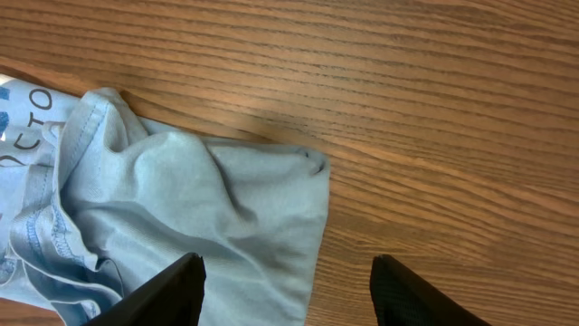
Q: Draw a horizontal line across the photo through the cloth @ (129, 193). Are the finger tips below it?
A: Yes.
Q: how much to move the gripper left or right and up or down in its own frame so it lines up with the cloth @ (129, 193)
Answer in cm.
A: 11.0 cm left; 3.4 cm down.
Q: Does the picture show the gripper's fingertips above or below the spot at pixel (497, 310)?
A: Above.
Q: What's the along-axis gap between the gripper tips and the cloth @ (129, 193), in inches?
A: 4.1 in.
